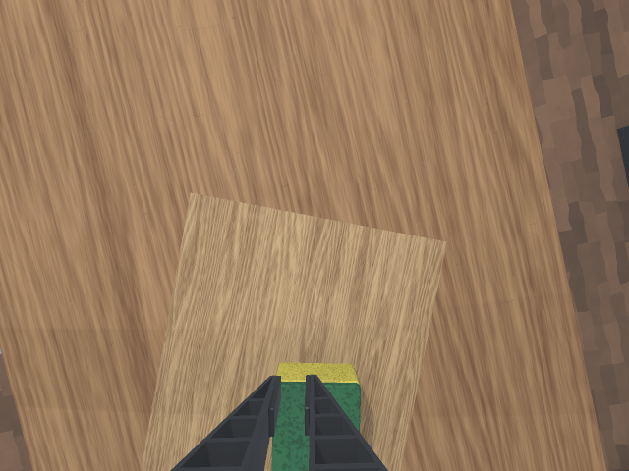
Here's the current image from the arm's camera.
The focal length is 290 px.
Which is the closer of the two, the spot at pixel 252,375 or the sponge at 293,408?
Options: the sponge at 293,408 | the spot at pixel 252,375
the sponge at 293,408
Find the depth of the spot at pixel 585,146.
Options: 103.3 centimeters | 210.3 centimeters
103.3 centimeters
What's the range from the camera to the spot at pixel 406,40?
Options: 59.9 centimeters | 26.6 centimeters | 39.9 centimeters
26.6 centimeters
Please tell me whether the spot at pixel 553,104 or the spot at pixel 4,174 is farther from the camera.
Options: the spot at pixel 553,104 | the spot at pixel 4,174
the spot at pixel 553,104
Estimate depth: the spot at pixel 208,164.
Options: 26.7 centimeters | 43.4 centimeters
26.7 centimeters
